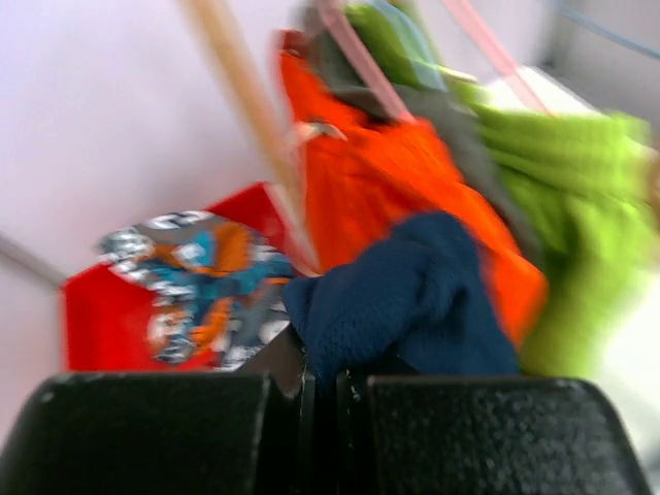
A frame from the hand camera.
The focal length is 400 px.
Looking at point [349, 104] and point [481, 25], what sits nearer the lens is point [349, 104].
The camera depth at point [105, 47] is 56.8 centimeters.
The z-distance from the camera to point [631, 185] is 24.1 centimeters.
The distance from the camera to point [139, 66] is 60.2 centimeters.
The segment joining point [139, 66] and point [481, 25] has a length of 64.1 centimeters.
For point [649, 432] versus point [628, 58], the deeper object is point [628, 58].
